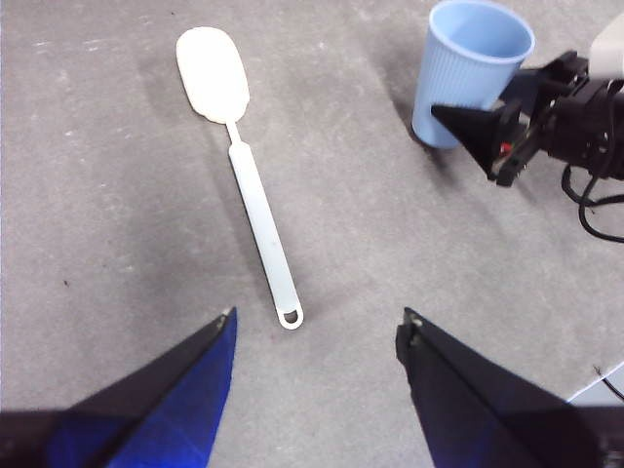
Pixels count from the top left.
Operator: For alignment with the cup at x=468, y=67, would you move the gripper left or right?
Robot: Right
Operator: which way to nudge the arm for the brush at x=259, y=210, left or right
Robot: Left
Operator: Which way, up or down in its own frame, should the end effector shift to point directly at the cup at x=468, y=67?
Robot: Up
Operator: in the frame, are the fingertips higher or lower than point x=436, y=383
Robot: Higher
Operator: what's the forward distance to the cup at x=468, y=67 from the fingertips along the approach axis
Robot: Approximately 25.3 centimeters
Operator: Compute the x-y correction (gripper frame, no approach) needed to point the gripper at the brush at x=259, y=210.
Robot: 5.0 centimeters left / 3.8 centimeters down
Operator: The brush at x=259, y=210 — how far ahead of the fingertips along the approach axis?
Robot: Approximately 23.7 centimeters
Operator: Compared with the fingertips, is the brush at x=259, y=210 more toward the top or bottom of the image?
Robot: Top
